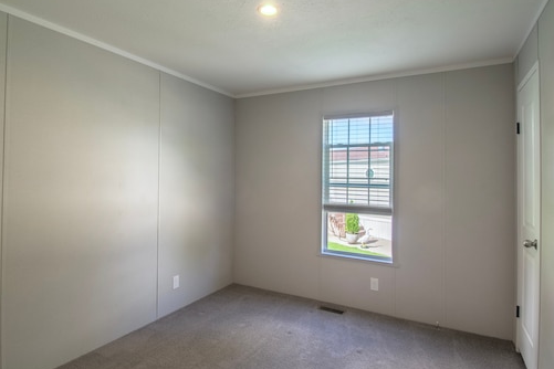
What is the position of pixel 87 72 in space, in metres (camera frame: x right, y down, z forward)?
(-1.52, -0.90, 2.43)

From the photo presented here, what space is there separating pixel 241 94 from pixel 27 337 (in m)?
3.20

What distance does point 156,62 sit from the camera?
2.93m

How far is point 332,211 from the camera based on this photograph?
3642mm

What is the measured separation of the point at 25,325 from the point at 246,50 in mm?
2609

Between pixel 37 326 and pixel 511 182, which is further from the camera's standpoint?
pixel 511 182

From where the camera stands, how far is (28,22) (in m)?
2.06

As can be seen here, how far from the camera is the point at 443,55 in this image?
2720 mm

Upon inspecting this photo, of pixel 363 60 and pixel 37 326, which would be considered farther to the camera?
pixel 363 60

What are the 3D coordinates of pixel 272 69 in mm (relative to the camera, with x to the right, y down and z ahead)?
(-47, -1177, 3095)

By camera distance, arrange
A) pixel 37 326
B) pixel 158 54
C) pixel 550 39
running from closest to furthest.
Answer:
pixel 550 39 < pixel 37 326 < pixel 158 54

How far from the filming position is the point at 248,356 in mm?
2582

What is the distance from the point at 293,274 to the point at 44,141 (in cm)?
286

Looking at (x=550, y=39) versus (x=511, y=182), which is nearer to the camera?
(x=550, y=39)

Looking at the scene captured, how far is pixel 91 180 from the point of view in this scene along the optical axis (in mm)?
2496

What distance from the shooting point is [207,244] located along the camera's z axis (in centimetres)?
378

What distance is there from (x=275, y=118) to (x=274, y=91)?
0.35m

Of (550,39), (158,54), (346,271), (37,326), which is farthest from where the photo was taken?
(346,271)

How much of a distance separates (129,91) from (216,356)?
2.39 metres

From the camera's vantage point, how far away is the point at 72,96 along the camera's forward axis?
2.34 meters

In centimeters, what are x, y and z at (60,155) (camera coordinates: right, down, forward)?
(-162, -22, 229)

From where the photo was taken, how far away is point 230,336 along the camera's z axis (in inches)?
114

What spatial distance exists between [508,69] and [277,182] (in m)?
2.58
